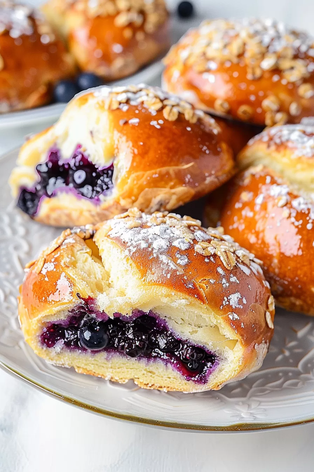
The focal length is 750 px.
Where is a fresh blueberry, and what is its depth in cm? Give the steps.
Location: (93, 336)
Edges: (79, 333), (108, 339)
Span in pixels = sqrt((108 - 79)^2 + (339 - 333)^2) = 30 px
True span: about 1.2 cm
Distance from the camera = focal length * true span / span in pixels = 750 * 1.2 / 30 = 30.0 cm
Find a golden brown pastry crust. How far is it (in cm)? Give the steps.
Location: (158, 286)
Edges: (26, 274), (273, 310)
Span in pixels = sqrt((273 - 26)^2 + (310 - 274)^2) = 250 px
True span: about 10.1 cm
Distance from the camera = focal length * true span / span in pixels = 750 * 10.1 / 250 = 30.3 cm
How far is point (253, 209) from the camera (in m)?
0.36
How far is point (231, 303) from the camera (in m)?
0.30
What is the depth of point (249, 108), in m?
0.40
